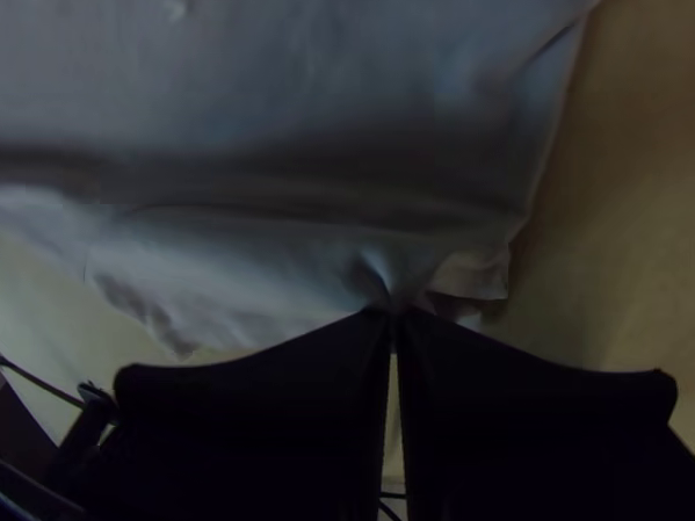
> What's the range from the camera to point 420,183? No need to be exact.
~13 cm
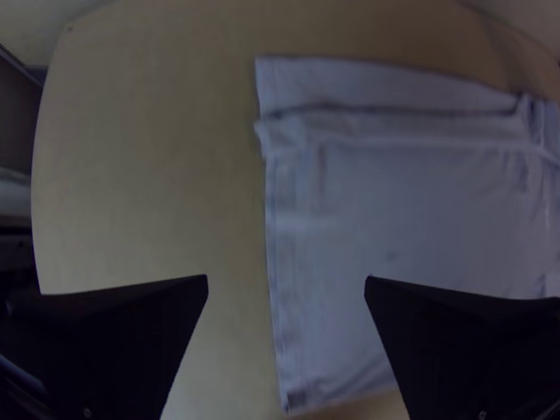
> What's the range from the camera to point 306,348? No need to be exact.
~25 cm
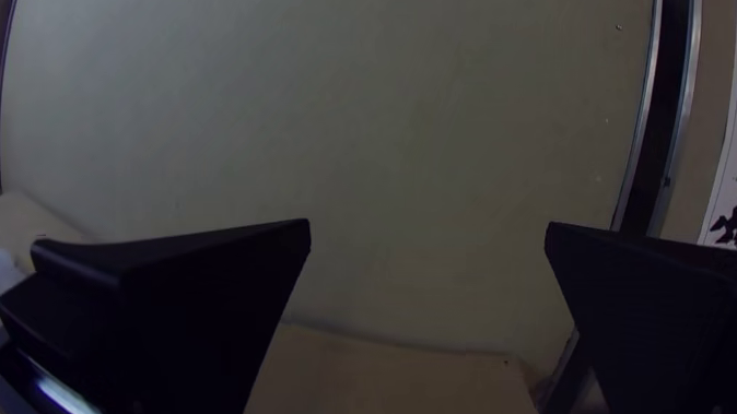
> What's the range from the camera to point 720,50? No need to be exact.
~41 cm
